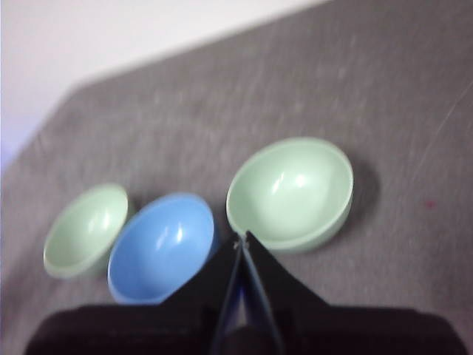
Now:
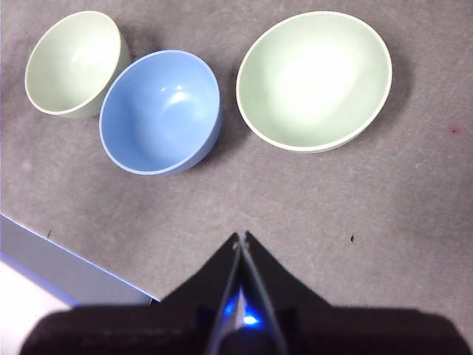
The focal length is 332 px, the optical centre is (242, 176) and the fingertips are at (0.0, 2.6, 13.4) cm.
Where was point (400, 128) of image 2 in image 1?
[382, 214]
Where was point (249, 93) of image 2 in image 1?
[238, 211]
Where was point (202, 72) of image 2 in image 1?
[199, 209]
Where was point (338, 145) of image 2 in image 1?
[326, 233]
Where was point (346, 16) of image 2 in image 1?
[306, 141]
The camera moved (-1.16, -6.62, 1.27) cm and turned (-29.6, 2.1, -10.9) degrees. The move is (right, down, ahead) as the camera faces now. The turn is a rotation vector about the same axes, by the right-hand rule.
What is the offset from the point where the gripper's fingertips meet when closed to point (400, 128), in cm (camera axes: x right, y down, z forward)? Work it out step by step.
In image 1: (382, 214)
Lens distortion: small
With the camera's turn undone = (382, 214) rotated by (29.6, -2.1, 10.9) degrees = (382, 64)
Disparity in y = 64 − 128 = -64 px
Pixels from centre = 64 − 176 = -112 px
Depth = (focal length × move down − pixels from centre × move ahead) / disparity = (332 × (-6.62) − (-112) × 1.27) / (-64) = (-2197.84 − (-142.24)) / (-64) = -2055.6 / (-64) = 32.1 cm
Right of the camera = (x − centre x) × depth / focal length = (400 − 242) × 32.1 / 332 = 15.3 cm
Down from the camera = (y − centre y) × depth / focal length = (128 − 176) × 32.1 / 332 = -4.6 cm
From the fingertips = (right, down, depth) − fingertips = (15.3, -4.6, 32.1) − (0.0, 2.6, 13.4) = (15.3, -7.2, 18.7) cm
Would the fingertips close on that exact spot? no
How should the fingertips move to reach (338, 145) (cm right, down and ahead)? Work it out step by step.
In image 1: (326, 233)
Lens distortion: small
With the camera's turn undone = (326, 233) rotated by (29.6, -2.1, 10.9) degrees = (320, 72)
Disparity in y = 72 − 145 = -73 px
Pixels from centre = 72 − 176 = -104 px
Depth = (focal length × move down − pixels from centre × move ahead) / disparity = (332 × (-6.62) − (-104) × 1.27) / (-73) = (-2197.84 − (-132.08)) / (-73) = -2065.76 / (-73) = 28.3 cm
Right of the camera = (x − centre x) × depth / focal length = (338 − 242) × 28.3 / 332 = 8.2 cm
Down from the camera = (y − centre y) × depth / focal length = (145 − 176) × 28.3 / 332 = -2.6 cm
From the fingertips = (right, down, depth) − fingertips = (8.2, -2.6, 28.3) − (0.0, 2.6, 13.4) = (8.2, -5.2, 14.9) cm
Would the fingertips close on that exact spot? no
